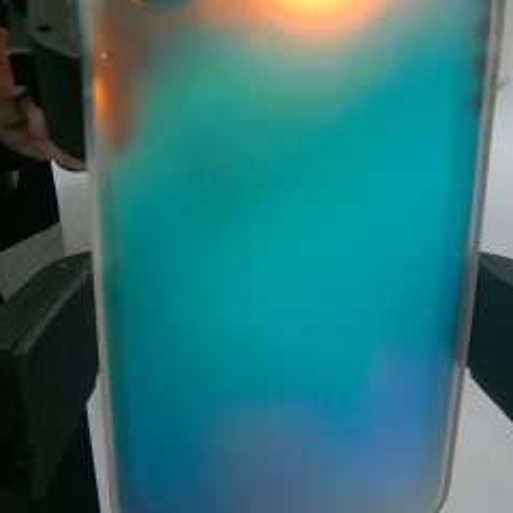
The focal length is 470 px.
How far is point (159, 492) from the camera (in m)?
0.08
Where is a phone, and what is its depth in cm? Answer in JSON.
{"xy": [289, 112], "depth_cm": 6.8}
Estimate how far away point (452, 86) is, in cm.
7.0
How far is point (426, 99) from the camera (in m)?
0.07
